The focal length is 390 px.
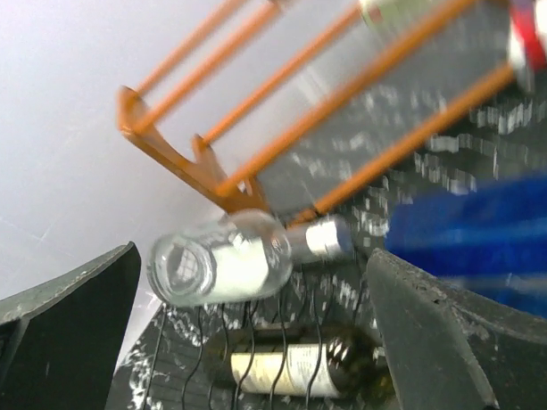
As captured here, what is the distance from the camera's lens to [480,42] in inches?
22.66

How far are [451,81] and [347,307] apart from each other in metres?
0.360

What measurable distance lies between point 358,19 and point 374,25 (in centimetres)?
3.8

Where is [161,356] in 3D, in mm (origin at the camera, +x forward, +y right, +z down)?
(629, -185, 253)

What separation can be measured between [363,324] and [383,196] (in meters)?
0.178

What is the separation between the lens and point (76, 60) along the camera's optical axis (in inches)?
21.02

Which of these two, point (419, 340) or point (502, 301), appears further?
point (502, 301)

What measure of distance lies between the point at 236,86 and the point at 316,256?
0.402 meters

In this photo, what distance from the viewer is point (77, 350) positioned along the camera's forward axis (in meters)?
0.098

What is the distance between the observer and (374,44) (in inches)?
18.68

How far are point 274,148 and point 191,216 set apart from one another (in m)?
0.300

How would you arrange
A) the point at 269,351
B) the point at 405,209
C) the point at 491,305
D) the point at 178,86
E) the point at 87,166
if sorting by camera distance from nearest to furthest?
the point at 491,305, the point at 405,209, the point at 178,86, the point at 269,351, the point at 87,166

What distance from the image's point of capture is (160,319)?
2.229ft

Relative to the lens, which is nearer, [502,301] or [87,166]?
[502,301]

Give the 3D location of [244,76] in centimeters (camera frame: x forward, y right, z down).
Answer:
(66.0, -5.1, -22.0)

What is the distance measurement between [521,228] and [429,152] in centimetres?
27.9

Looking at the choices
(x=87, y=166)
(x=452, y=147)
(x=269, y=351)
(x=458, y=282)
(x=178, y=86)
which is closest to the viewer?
(x=458, y=282)

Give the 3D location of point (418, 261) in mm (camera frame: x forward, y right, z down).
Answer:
(321, 118, 47)

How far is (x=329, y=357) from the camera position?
0.387 meters

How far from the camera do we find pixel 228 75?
644 millimetres

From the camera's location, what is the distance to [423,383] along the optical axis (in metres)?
0.100

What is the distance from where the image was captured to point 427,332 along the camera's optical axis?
98 millimetres
